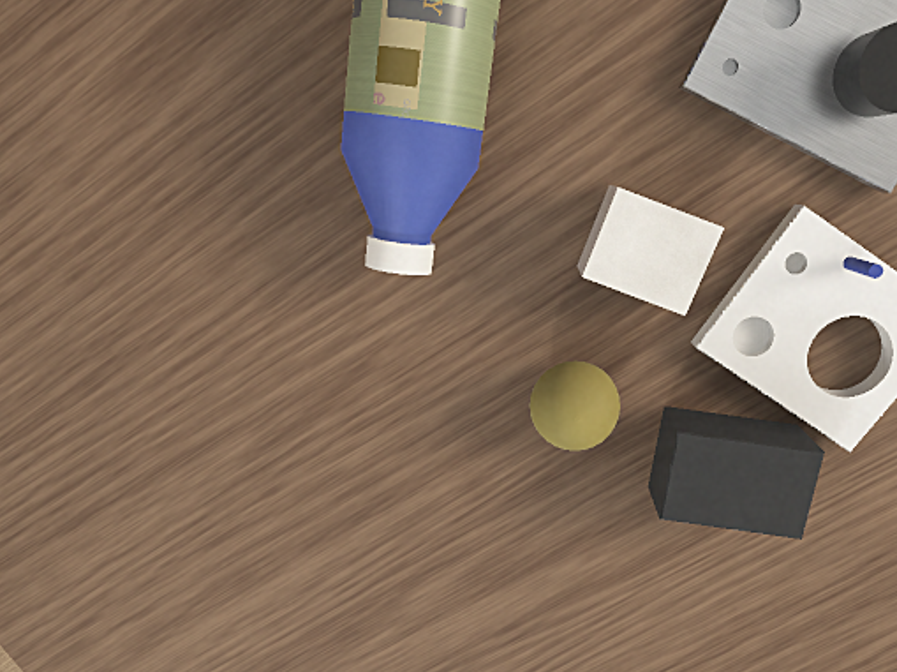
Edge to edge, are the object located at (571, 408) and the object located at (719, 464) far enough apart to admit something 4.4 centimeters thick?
no
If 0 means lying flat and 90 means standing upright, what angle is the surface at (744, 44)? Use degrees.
0
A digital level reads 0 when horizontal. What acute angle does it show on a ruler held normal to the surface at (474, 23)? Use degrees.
40
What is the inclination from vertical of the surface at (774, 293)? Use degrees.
90
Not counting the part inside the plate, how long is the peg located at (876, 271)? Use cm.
3.0
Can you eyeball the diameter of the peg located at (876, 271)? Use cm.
0.6
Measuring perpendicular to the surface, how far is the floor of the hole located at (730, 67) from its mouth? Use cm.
0.4
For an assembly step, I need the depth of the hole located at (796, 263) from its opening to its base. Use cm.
0.6
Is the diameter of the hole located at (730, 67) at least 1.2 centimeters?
no
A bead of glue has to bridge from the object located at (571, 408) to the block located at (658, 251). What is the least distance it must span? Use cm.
3.9
